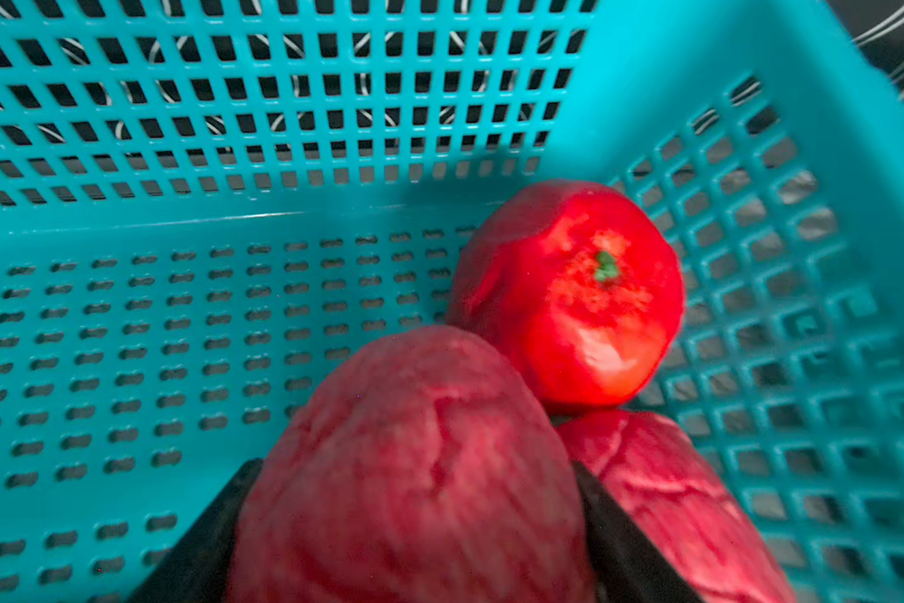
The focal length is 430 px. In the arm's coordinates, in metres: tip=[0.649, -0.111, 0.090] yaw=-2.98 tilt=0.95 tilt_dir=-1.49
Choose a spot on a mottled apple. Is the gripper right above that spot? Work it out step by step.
Mottled apple: at (407, 416)
Going straight down, the gripper lands at: (420, 489)
Offset right in the picture ≈ -0.005 m
Offset up in the picture ≈ 0.010 m
Picture right, in the arm's axes = (cos(yaw), sin(yaw)) = (cos(-2.98), sin(-2.98)) = (-0.987, -0.161)
Picture up, in the arm's axes = (-sin(yaw), cos(yaw)) = (0.161, -0.987)
Move = offset right × picture right + offset up × picture up = -0.005 × (-0.987, -0.161) + 0.010 × (0.161, -0.987) = (0.007, -0.009) m
Target = tip + move = (0.649, -0.111) + (0.007, -0.009) = (0.656, -0.120) m
Length of the move = √(0.007² + (-0.009)²) = 0.011 m
Lined up (within 0.02 m)? 0.011 < 0.02, so yes
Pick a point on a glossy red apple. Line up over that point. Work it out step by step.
Glossy red apple: at (570, 294)
Going straight down, the gripper lands at: (420, 489)
Offset right in the picture ≈ 0.040 m
Offset up in the picture ≈ 0.043 m
Picture right, in the arm's axes = (cos(yaw), sin(yaw)) = (cos(-2.98), sin(-2.98)) = (-0.987, -0.161)
Picture up, in the arm's axes = (-sin(yaw), cos(yaw)) = (0.161, -0.987)
Move = offset right × picture right + offset up × picture up = 0.040 × (-0.987, -0.161) + 0.043 × (0.161, -0.987) = (-0.033, -0.049) m
Target = tip + move = (0.649, -0.111) + (-0.033, -0.049) = (0.616, -0.160) m
Length of the move = √((-0.033)² + (-0.049)²) = 0.059 m
Already lined up (within 0.02 m)? 0.059 ≥ 0.02, so no
